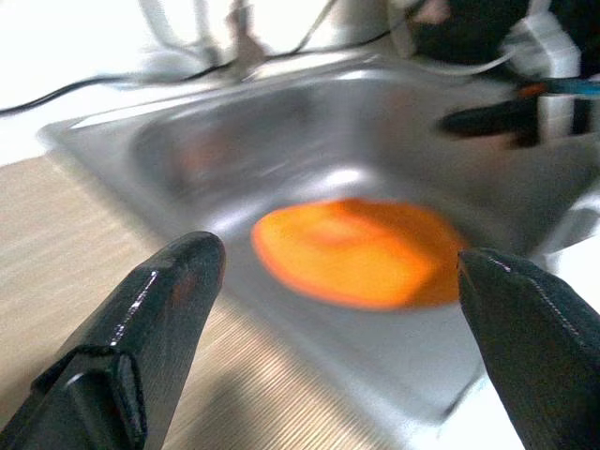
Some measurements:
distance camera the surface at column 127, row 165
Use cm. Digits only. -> 31.1
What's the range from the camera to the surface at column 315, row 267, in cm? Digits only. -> 38.3
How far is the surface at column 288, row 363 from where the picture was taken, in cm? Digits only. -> 16.4
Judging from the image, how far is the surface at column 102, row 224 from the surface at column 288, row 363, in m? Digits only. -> 0.154
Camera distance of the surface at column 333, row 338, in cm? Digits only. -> 17.4
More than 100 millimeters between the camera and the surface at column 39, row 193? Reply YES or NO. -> YES
